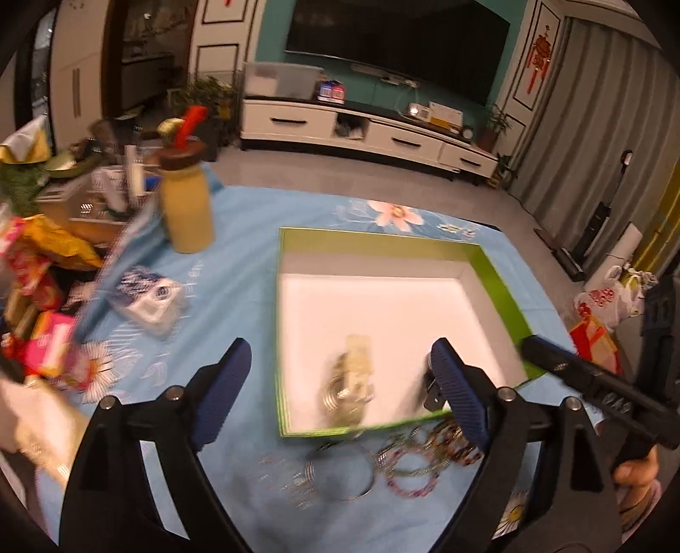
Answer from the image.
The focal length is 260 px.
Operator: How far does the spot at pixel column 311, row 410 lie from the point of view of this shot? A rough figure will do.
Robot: About 21 cm from the camera.
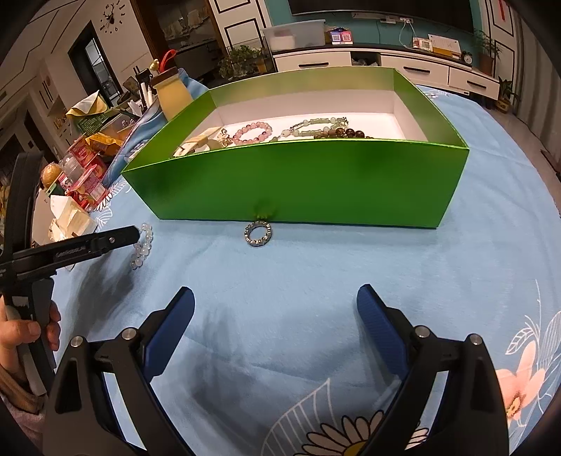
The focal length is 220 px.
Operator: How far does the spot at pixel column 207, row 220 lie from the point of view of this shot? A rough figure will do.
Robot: About 20 cm from the camera.
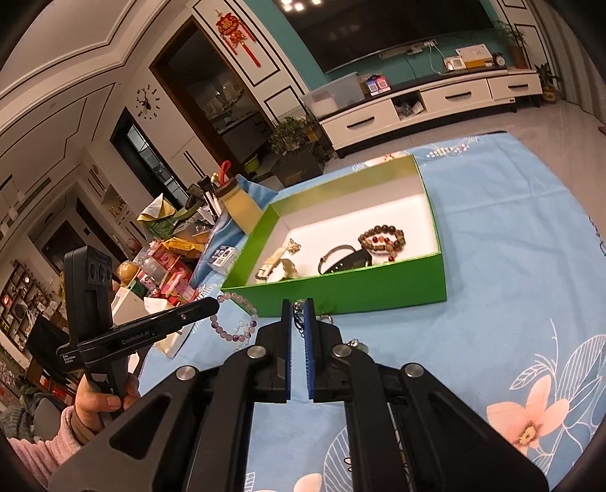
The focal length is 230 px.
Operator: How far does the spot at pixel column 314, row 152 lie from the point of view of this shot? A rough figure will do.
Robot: About 176 cm from the camera.
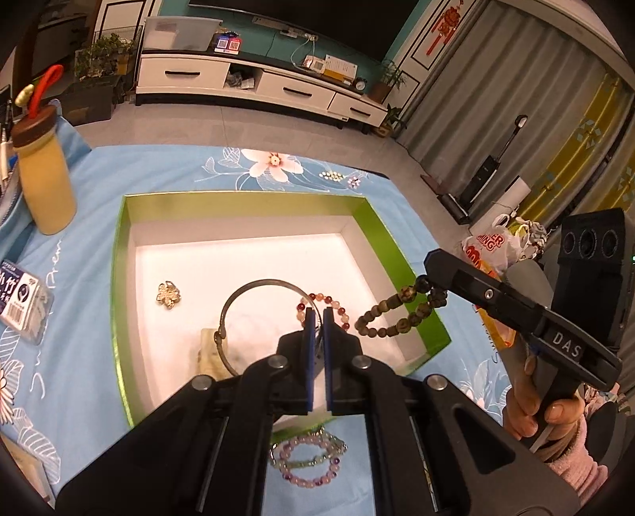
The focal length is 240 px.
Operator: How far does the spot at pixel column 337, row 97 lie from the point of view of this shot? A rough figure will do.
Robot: About 164 cm from the camera.
